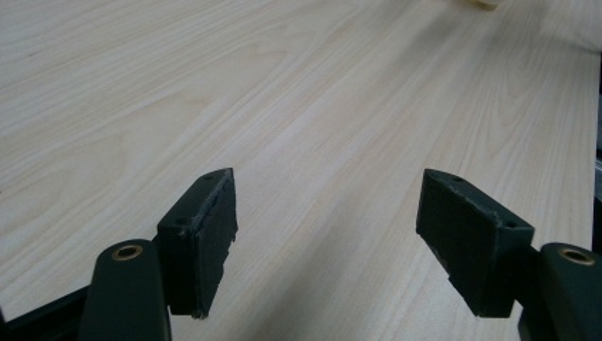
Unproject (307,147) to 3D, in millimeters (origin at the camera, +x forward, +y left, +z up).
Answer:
(188, -5, 14)

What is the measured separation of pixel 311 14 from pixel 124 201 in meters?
0.223

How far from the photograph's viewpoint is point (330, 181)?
0.176 m

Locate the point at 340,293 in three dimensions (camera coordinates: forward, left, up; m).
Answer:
(0.141, -0.019, -0.057)

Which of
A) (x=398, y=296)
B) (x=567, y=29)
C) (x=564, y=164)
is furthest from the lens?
(x=567, y=29)

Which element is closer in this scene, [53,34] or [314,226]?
[314,226]

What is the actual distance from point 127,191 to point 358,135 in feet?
0.451

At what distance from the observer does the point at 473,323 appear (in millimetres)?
143

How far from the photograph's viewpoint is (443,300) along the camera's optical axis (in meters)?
0.147

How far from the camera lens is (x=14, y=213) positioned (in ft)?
0.452

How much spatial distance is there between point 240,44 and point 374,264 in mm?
184

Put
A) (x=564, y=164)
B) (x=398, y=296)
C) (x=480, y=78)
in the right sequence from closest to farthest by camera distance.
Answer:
1. (x=398, y=296)
2. (x=564, y=164)
3. (x=480, y=78)

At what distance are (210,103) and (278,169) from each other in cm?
6.5

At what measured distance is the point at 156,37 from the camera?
8.80 inches

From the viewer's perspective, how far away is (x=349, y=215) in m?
0.166

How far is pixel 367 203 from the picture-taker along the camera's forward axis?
172 mm

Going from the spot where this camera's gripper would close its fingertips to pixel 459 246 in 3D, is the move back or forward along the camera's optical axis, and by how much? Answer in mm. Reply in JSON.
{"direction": "back", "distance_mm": 32}

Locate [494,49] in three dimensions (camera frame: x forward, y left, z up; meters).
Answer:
(0.298, -0.191, 0.118)

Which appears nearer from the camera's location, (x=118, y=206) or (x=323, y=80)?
(x=118, y=206)

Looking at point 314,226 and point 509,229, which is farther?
point 314,226

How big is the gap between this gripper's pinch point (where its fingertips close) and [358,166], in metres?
0.078

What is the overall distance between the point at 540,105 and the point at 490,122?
2.55 inches

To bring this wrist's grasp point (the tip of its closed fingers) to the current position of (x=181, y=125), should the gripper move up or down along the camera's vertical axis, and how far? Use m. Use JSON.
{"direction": "up", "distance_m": 0.033}

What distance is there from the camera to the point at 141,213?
0.147 m

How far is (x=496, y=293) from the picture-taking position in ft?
0.233

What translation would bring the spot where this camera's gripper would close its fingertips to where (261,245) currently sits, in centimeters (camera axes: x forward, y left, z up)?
(3.6, 2.9, -3.0)

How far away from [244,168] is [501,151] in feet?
0.587
